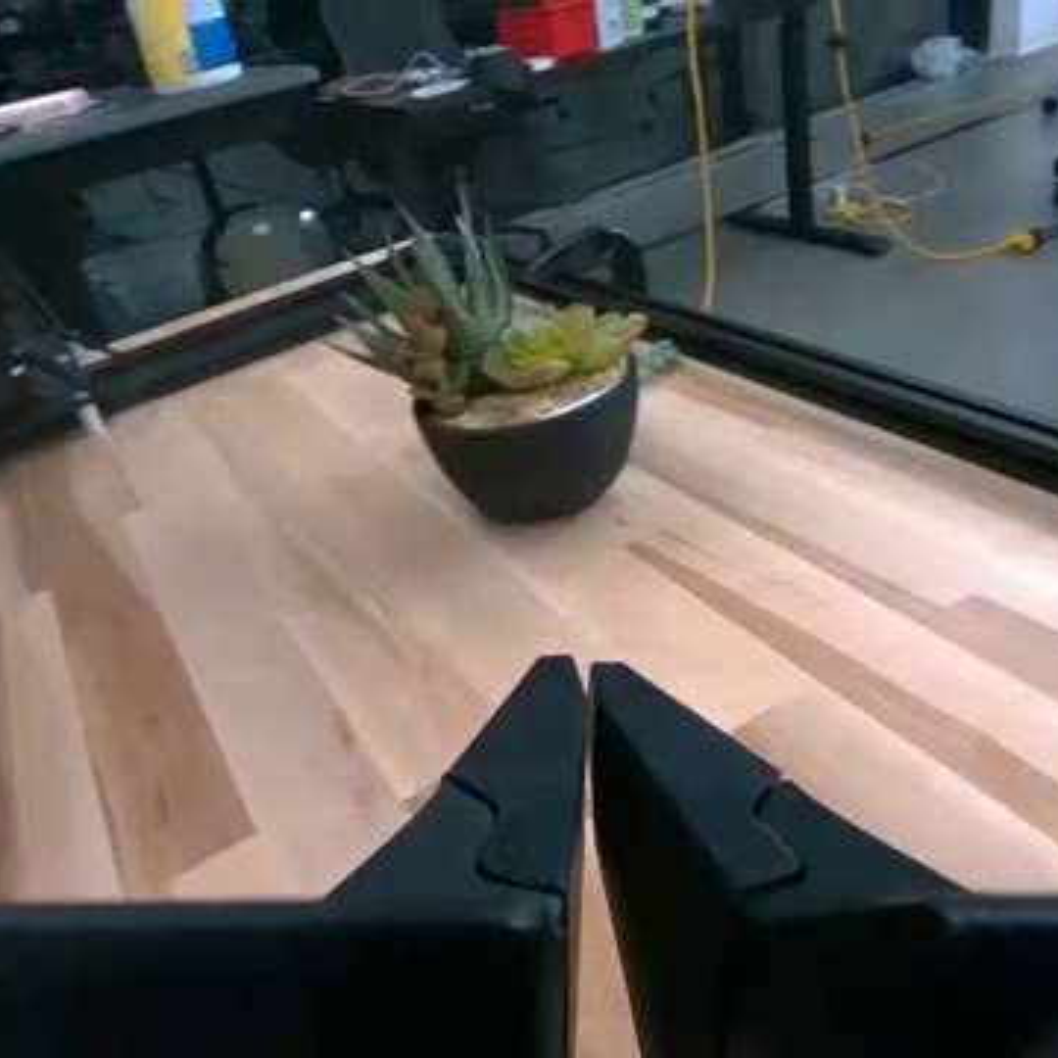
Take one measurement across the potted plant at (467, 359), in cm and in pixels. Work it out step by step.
True size ≈ 13.0 cm
Opposite edges: (381, 308), (626, 454)
Apparent size = √((626 - 381)² + (454 - 308)²) = 285 px
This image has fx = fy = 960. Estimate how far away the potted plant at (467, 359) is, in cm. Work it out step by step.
Depth = focal length × true size / apparent size = 960 × 13.0 / 285 = 43.8 cm
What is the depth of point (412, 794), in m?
0.306
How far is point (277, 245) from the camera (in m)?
3.621
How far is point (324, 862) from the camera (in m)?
0.290
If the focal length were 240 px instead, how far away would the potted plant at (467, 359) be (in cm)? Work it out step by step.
Depth = focal length × true size / apparent size = 240 × 13.0 / 285 = 10.9 cm
